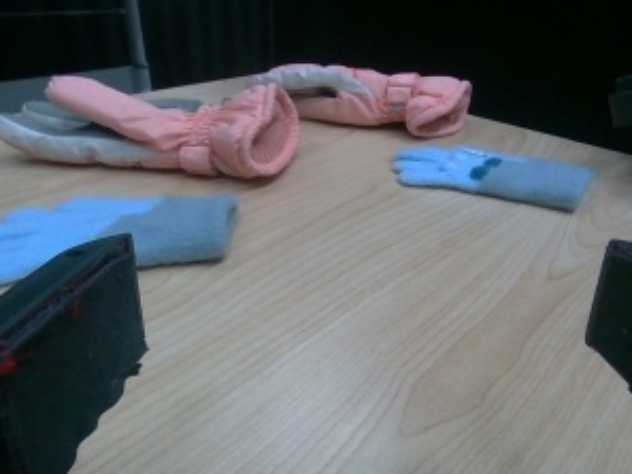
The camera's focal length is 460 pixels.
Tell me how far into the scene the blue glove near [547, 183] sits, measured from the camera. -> about 30.5 cm
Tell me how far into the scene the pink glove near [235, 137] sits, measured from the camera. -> about 29.1 cm
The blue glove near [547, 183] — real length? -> about 13.4 cm
